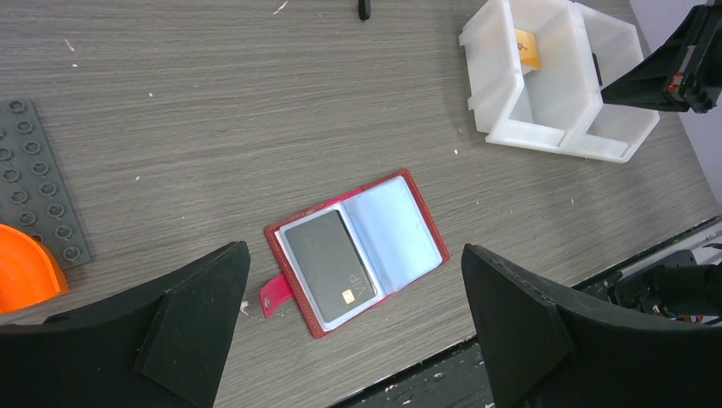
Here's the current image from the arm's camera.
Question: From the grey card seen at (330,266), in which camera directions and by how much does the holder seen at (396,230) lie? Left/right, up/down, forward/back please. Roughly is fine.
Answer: right 0.06m, up 0.03m, forward 0.03m

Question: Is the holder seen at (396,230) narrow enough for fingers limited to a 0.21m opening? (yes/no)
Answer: yes

